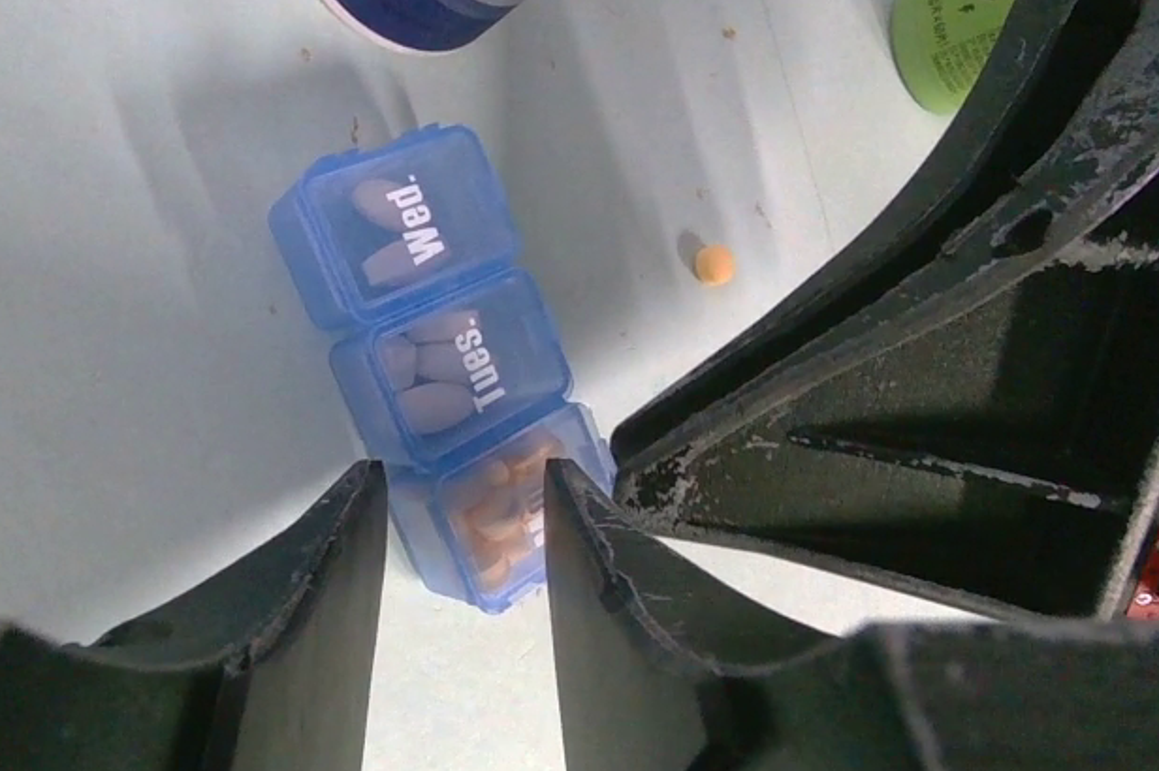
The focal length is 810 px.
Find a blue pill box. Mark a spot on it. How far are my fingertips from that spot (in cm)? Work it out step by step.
Where the fingertips would meet: at (461, 484), depth ≈ 14.9 cm
Blue pill box: at (390, 220), depth ≈ 14.0 cm
Ahead = object depth - fingertip depth = 14.0 - 14.9 = -0.9 cm
Right of the fingertips ≈ -1.2 cm
Down from the fingertips ≈ -4.7 cm
Distance = √(ahead² + right² + down²) = √((-0.9)² + (-1.2)² + (-4.7)²) = 4.9 cm
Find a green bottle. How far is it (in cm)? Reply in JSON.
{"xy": [949, 12], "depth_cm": 26.4}
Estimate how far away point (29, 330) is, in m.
0.131
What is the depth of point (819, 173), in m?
0.251
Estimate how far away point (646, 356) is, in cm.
20.4
